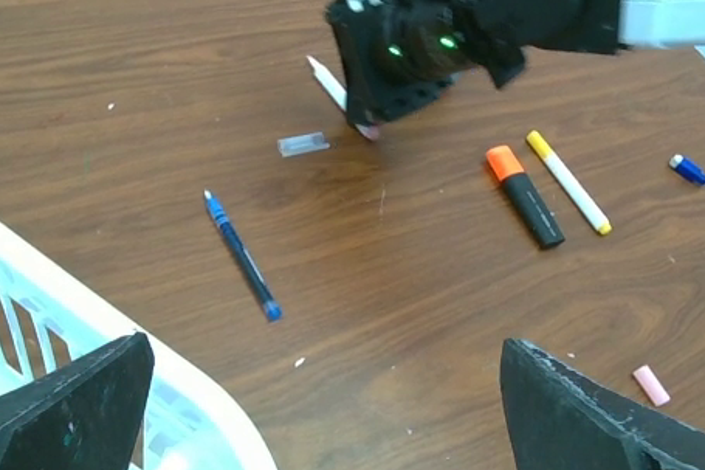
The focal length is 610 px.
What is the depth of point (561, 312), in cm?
49.0
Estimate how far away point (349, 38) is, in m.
0.439
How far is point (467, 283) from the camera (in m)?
0.485
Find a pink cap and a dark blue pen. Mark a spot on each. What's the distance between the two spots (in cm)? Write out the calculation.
Pink cap: at (645, 376), depth: about 46.7 cm
Dark blue pen: at (217, 213), depth: about 46.0 cm
Gap in the image plane: about 35.3 cm
Depth gap = 46.7 - 46.0 = 0.7 cm
Total distance = sqrt(gap in the image plane^2 + depth gap^2) = sqrt(35.3^2 + 0.7^2) = 35.3 cm
